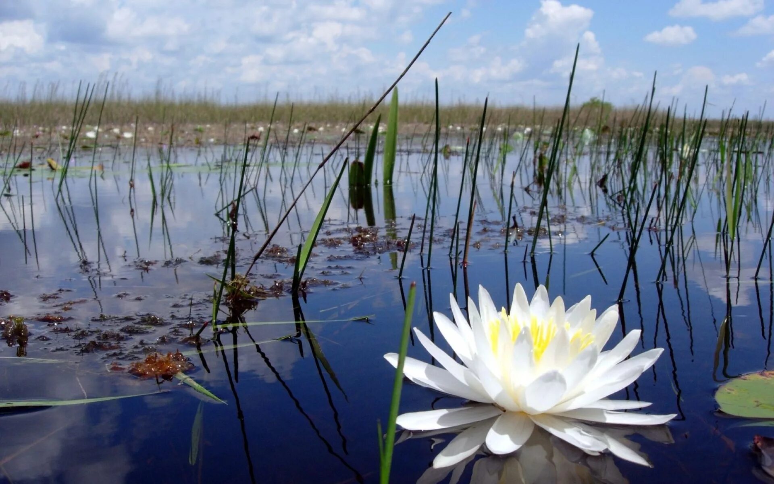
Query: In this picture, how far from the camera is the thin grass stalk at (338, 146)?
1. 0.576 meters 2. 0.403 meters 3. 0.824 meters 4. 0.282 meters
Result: 1. 0.576 meters
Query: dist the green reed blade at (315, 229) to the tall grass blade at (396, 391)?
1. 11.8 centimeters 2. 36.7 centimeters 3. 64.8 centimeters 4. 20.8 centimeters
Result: 2. 36.7 centimeters
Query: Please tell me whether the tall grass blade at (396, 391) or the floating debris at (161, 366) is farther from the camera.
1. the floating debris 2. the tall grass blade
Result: 1. the floating debris
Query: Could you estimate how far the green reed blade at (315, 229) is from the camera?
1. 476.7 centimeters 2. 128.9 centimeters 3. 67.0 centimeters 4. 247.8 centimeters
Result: 3. 67.0 centimeters
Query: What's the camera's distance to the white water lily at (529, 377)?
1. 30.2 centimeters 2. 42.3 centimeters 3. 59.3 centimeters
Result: 2. 42.3 centimeters
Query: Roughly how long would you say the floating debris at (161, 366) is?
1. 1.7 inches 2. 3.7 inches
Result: 1. 1.7 inches
